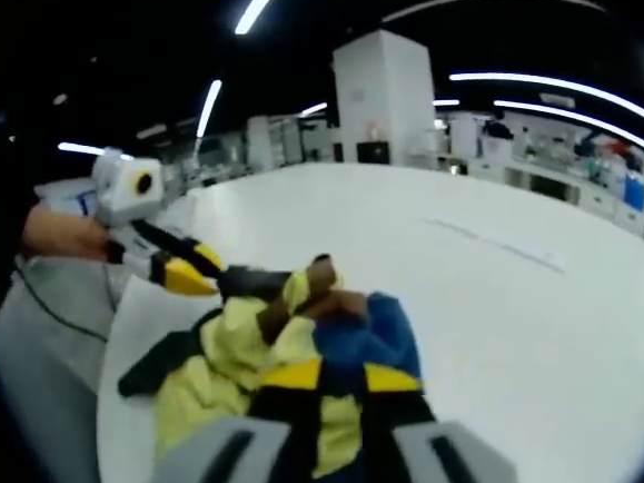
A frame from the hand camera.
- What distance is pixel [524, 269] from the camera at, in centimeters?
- Approximately 20.8 centimeters
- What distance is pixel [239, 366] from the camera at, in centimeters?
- Approximately 12.6 centimeters
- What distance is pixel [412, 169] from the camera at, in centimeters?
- Approximately 90.0 centimeters
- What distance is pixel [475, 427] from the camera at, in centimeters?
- Approximately 8.5 centimeters
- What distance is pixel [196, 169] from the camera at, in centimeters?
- Approximately 494.6 centimeters
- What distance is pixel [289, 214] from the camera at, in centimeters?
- Approximately 53.5 centimeters
